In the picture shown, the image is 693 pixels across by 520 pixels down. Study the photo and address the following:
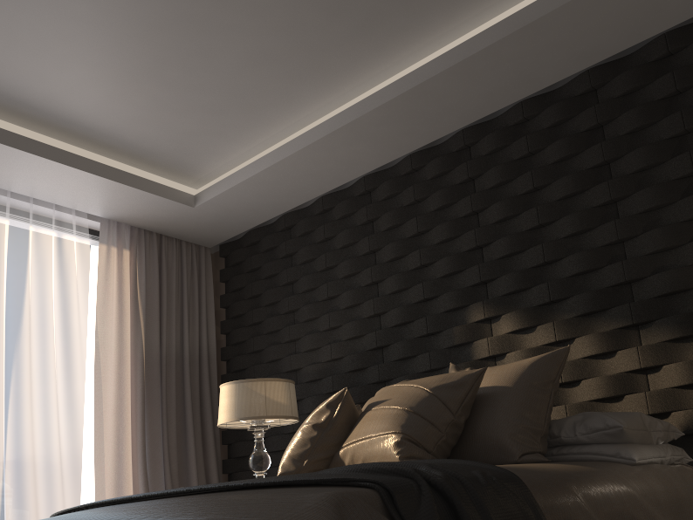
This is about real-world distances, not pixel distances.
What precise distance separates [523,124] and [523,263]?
0.75 m

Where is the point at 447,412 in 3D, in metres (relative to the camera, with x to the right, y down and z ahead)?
(0.39, 0.59, 2.96)

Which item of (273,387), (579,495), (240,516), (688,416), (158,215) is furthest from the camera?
(158,215)

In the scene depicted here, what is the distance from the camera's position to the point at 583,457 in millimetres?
2935

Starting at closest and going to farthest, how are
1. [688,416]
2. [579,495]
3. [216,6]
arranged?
[579,495] < [688,416] < [216,6]

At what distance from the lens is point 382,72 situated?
13.3 feet

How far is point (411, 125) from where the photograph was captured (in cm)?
423

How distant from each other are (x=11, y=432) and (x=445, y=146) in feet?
9.79

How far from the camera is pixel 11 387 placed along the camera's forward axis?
180 inches

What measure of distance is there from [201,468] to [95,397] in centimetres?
90

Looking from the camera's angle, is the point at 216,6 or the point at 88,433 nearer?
the point at 216,6

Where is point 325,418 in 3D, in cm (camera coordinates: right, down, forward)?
(-8, 65, 318)

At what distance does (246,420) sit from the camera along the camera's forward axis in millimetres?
4231

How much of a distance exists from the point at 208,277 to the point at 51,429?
5.56 ft

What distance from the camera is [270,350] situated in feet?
17.2

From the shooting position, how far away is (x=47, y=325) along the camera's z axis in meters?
4.80

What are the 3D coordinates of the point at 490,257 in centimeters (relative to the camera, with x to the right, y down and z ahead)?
(77, -1, 404)

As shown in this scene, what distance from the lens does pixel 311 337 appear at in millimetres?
4958

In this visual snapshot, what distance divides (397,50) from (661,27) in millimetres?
1251

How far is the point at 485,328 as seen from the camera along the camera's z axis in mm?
3996

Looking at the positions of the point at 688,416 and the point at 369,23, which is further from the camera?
the point at 369,23

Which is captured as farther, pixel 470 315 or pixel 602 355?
pixel 470 315

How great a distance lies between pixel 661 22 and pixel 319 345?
8.95 feet
